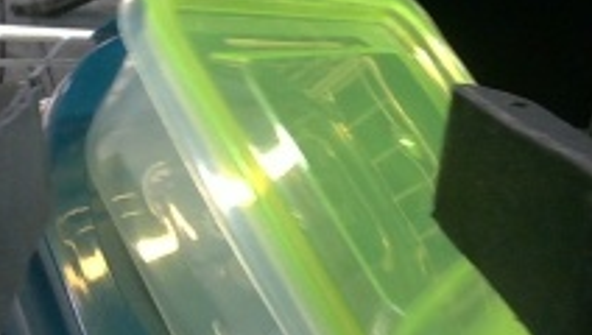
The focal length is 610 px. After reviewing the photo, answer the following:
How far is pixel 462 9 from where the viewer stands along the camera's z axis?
1326 millimetres

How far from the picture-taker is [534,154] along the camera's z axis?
88 mm

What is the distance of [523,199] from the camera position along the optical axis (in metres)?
0.090

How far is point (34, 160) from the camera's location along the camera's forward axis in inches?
3.90

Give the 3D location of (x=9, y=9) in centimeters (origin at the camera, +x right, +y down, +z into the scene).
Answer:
(-74.2, -41.0, 145.9)

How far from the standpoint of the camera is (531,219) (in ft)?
0.289

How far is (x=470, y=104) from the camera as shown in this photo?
4.06 inches

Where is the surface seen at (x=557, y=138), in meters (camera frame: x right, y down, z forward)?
(0.035, -0.004, 0.088)

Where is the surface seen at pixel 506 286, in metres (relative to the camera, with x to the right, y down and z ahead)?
(0.030, 0.017, 0.095)

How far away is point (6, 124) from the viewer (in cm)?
8.7

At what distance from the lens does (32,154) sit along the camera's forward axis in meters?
0.097

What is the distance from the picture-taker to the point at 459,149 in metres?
0.106
